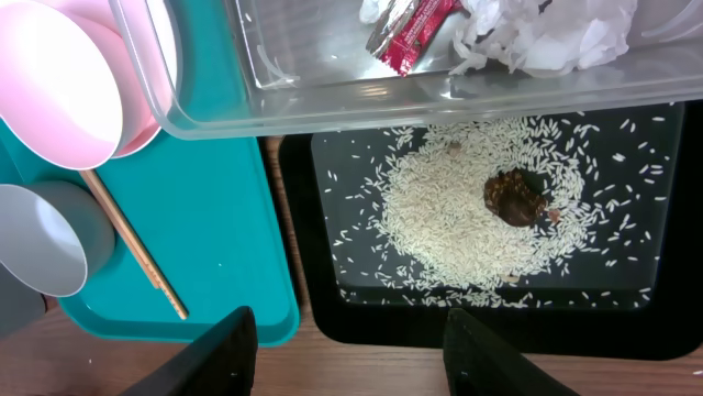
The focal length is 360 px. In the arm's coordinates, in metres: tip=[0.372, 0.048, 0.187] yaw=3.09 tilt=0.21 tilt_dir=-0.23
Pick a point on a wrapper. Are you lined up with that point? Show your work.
Wrapper: pixel (412, 25)
Spot straight below the gripper: (403, 148)
Offset right in the picture ≈ 0.003 m
Offset up in the picture ≈ 0.081 m
Picture right, in the arm's axes = (cos(yaw), sin(yaw)) = (cos(3.09), sin(3.09)) = (-0.999, 0.052)
Picture up, in the arm's axes = (-sin(yaw), cos(yaw)) = (-0.052, -0.999)
Move = offset right × picture right + offset up × picture up = 0.003 × (-0.999, 0.052) + 0.081 × (-0.052, -0.999) = (-0.007, -0.081) m
Target = tip + move = (0.372, 0.048) + (-0.007, -0.081) = (0.365, -0.033) m
Distance to move = √((-0.007)² + (-0.081)²) = 0.081 m
Lined up (within 0.02 m)? 0.081 ≥ 0.02, so no
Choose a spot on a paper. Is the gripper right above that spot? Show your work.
Paper: pixel (539, 32)
Spot straight below the gripper: (403, 148)
Offset right in the picture ≈ 0.058 m
Offset up in the picture ≈ 0.076 m
Picture right, in the arm's axes = (cos(yaw), sin(yaw)) = (cos(3.09), sin(3.09)) = (-0.999, 0.052)
Picture up, in the arm's axes = (-sin(yaw), cos(yaw)) = (-0.052, -0.999)
Move = offset right × picture right + offset up × picture up = 0.058 × (-0.999, 0.052) + 0.076 × (-0.052, -0.999) = (-0.062, -0.073) m
Target = tip + move = (0.372, 0.048) + (-0.062, -0.073) = (0.310, -0.025) m
Distance to move = √((-0.062)² + (-0.073)²) = 0.096 m
Lined up (within 0.02 m)? 0.096 ≥ 0.02, so no
